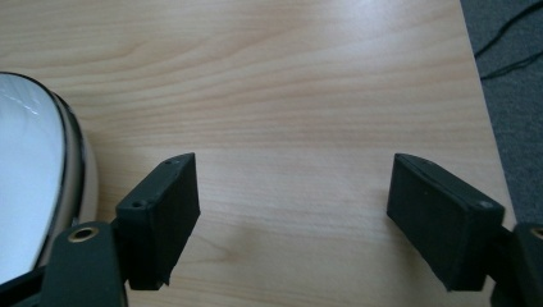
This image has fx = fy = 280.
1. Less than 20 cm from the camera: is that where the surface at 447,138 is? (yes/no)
Yes
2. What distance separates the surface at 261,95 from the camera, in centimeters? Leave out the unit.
15.1
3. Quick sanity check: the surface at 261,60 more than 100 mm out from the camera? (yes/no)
Yes
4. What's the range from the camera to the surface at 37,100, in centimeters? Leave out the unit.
12.6
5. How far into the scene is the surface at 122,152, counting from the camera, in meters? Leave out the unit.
0.153
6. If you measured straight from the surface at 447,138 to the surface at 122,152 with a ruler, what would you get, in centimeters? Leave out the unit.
16.1
